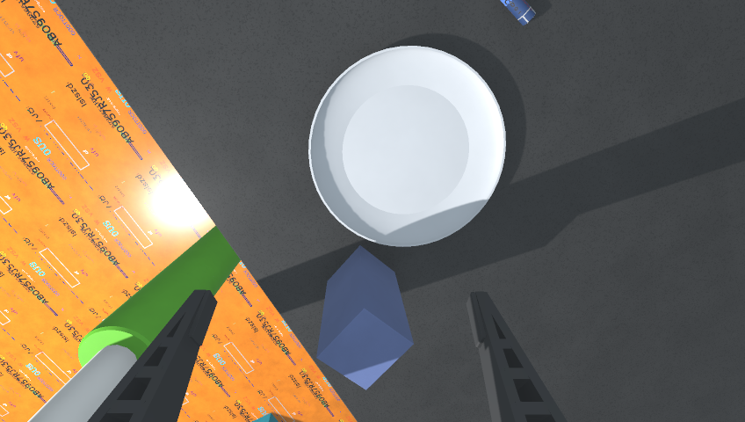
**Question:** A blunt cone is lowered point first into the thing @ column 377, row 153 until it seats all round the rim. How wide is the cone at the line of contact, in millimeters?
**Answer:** 200

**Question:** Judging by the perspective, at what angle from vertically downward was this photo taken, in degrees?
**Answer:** 17

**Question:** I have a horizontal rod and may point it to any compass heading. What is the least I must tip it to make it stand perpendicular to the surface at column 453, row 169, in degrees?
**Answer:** 90

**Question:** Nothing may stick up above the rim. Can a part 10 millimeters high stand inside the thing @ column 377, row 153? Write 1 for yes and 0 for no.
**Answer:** 1

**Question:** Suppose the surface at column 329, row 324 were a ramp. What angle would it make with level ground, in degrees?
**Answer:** 90

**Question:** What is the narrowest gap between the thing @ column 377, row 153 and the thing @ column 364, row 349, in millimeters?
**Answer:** 15

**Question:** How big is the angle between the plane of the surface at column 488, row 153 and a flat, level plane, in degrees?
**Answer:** 21

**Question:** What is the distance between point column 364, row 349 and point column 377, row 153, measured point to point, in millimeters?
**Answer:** 193

